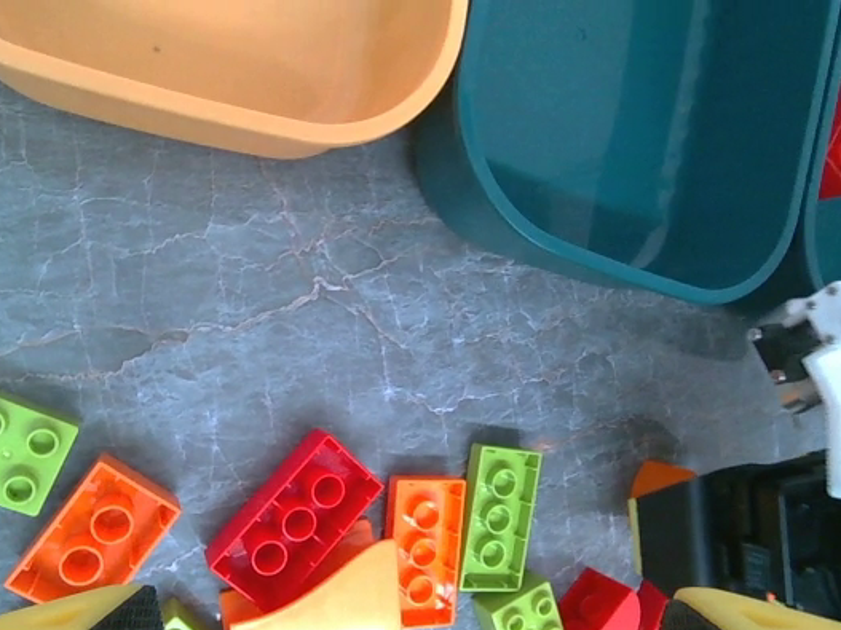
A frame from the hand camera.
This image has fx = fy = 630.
Scanning this image right to left, as in Arabic, would you reach the light orange tub at 270,78 before or after the centre?
after

Should the camera pan right to bring the light orange tub at 270,78 to the centre of the shot?
no

